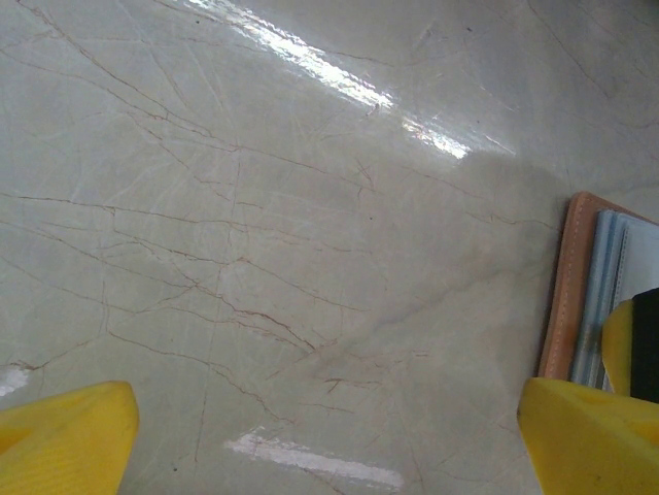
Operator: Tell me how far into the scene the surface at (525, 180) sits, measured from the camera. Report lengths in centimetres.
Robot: Approximately 16.0 centimetres.
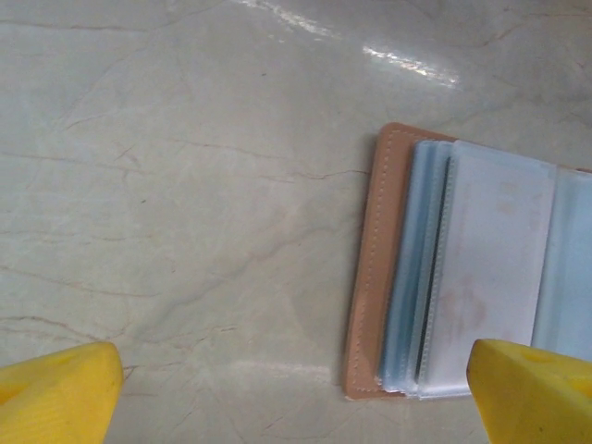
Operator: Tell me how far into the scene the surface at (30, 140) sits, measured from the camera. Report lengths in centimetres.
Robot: Approximately 10.6 centimetres.
